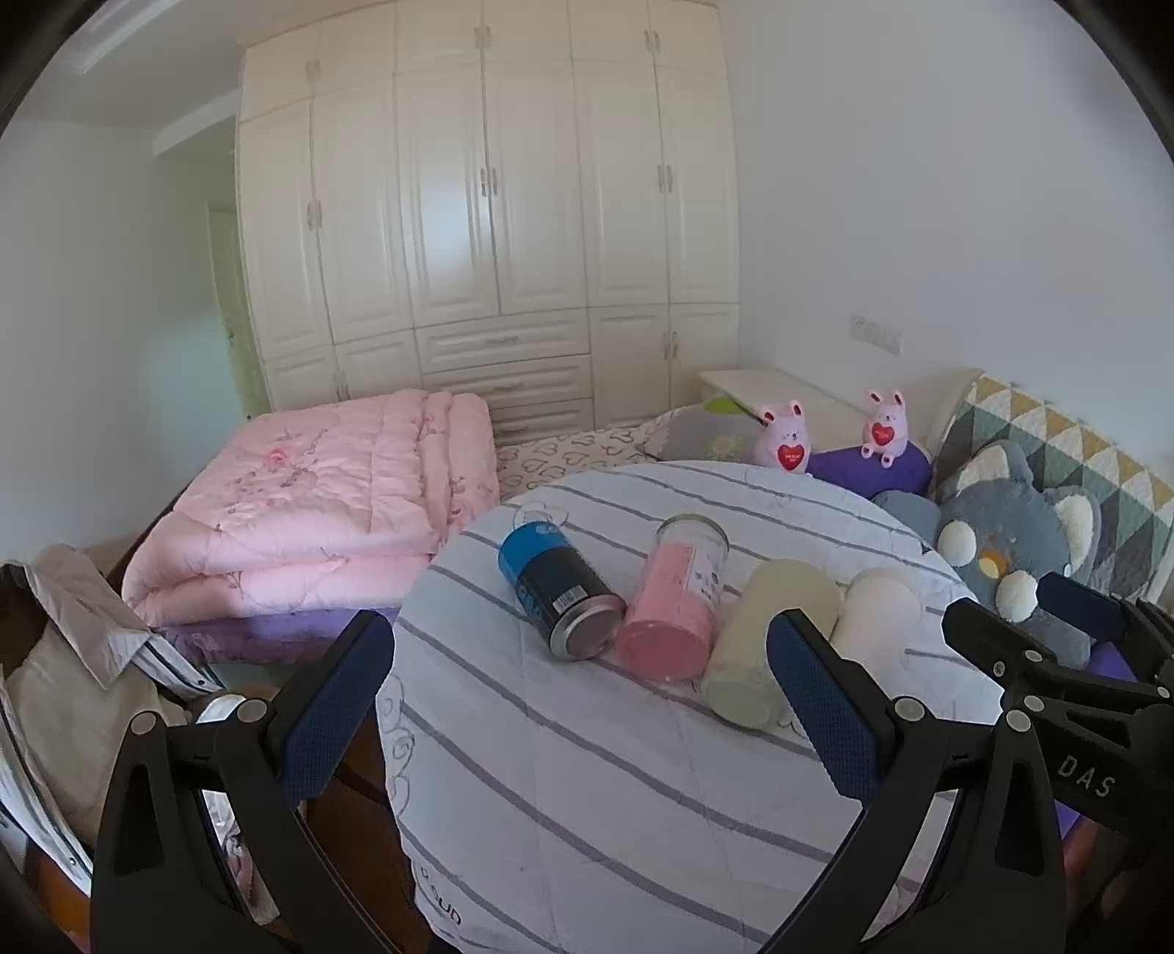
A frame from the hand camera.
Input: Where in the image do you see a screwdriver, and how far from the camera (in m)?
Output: I don't see a screwdriver.
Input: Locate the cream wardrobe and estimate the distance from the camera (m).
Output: (483, 220), 1.70m
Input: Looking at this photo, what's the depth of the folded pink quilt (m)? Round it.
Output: Around 0.83m.
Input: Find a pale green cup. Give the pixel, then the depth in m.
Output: (755, 646), 0.25m
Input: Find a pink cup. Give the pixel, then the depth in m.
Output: (675, 594), 0.29m
